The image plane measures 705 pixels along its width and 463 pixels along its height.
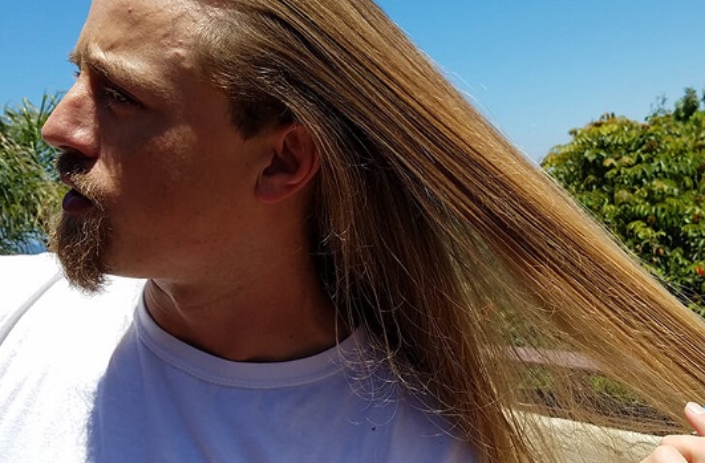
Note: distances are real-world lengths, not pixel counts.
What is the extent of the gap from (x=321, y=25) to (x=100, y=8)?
0.38 meters

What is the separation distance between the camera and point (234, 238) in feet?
4.22

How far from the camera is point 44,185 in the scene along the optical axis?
6757 mm

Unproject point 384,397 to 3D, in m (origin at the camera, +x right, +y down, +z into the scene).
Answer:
(0.06, 0.29, 1.30)

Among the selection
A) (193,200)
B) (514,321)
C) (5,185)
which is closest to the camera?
(193,200)

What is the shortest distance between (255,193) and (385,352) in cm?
39

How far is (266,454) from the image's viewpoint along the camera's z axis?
1.21 meters

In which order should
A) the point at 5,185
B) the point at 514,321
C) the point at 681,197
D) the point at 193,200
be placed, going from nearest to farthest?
the point at 193,200, the point at 514,321, the point at 681,197, the point at 5,185

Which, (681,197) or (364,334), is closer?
(364,334)

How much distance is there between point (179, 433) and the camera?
4.03ft

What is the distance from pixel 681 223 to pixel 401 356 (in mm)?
4156

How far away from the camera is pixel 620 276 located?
1.35 metres

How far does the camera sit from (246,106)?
4.04 feet

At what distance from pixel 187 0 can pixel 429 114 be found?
45 centimetres

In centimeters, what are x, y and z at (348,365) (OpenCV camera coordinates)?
(-1, 24, 133)

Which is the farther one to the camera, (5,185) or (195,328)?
(5,185)

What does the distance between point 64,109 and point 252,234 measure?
1.23ft

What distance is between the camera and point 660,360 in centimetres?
132

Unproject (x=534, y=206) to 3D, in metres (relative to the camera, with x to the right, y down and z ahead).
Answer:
(0.33, -0.05, 1.32)

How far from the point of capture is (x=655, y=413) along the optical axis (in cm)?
146

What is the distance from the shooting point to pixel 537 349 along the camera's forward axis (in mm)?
1482

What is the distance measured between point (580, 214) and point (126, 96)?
0.85 m
